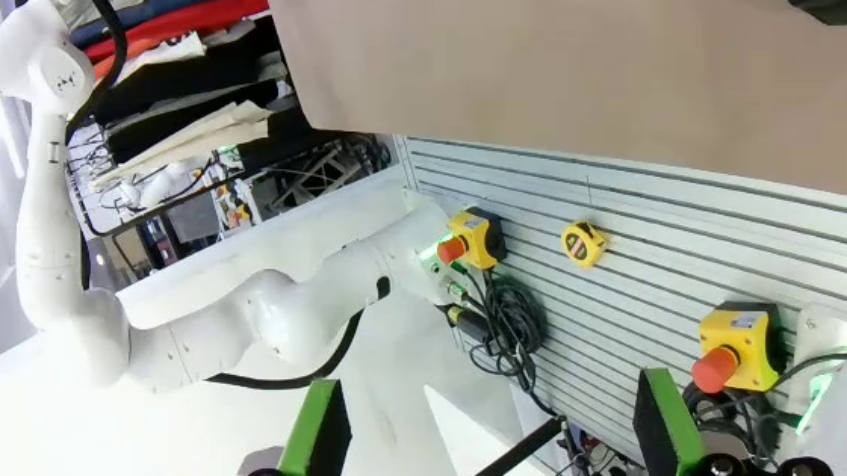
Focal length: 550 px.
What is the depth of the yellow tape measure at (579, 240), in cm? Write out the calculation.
True size ≈ 5.9 cm
Endpoints: (565, 229), (599, 257)
Size in pixels = √((599 − 565)² + (257 − 229)²) = 44 px
Depth = focal length × true size ÷ size in pixels = 550 × 5.9 ÷ 44 = 73.8 cm
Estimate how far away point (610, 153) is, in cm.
44.0
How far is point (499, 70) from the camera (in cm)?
50.7
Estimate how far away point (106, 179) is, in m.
1.576
